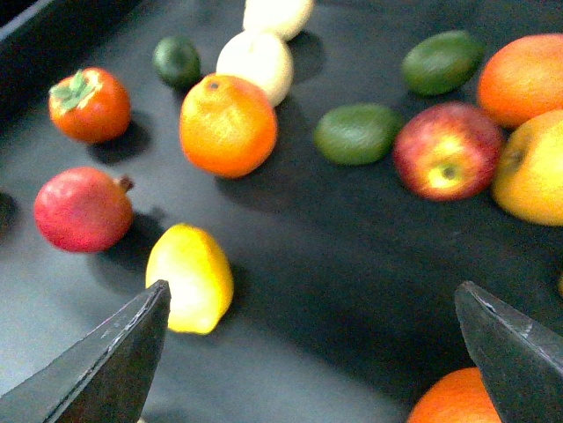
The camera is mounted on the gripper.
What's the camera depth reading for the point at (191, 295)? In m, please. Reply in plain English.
Maybe 0.250 m.
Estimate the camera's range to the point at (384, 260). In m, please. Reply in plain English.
The point at (384, 260) sits about 0.279 m away.
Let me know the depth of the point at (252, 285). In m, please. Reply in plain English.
Somewhere near 0.285 m.
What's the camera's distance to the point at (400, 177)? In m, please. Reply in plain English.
About 0.288 m.
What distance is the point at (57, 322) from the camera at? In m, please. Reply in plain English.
Around 0.302 m.
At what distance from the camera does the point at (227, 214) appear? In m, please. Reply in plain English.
0.329 m, roughly.
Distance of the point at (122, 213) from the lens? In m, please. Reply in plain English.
The camera is 0.313 m from the point at (122, 213).
